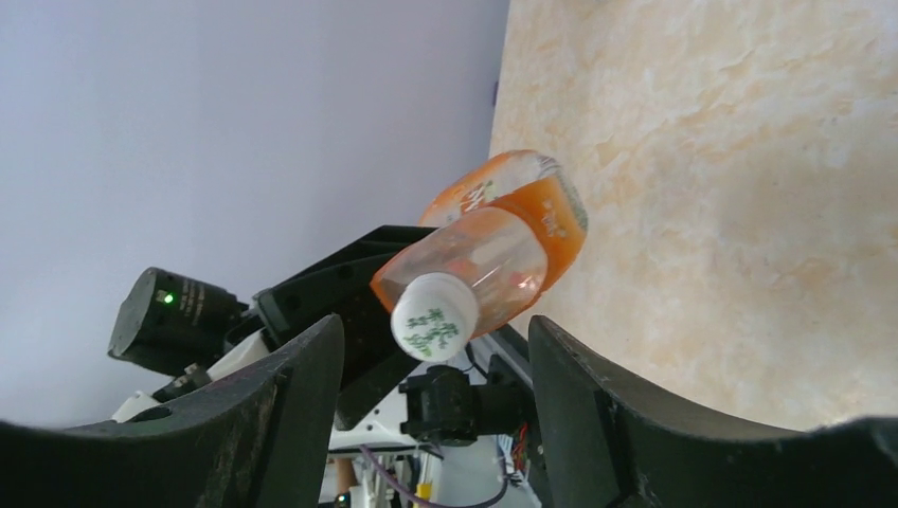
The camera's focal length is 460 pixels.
Q: If the gripper had to move its fingertip point to the orange bottle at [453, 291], what x, y, z displacement in cm along the camera axes (x forward, y left, z up) would that be?
A: (1.8, -0.6, 0.8)
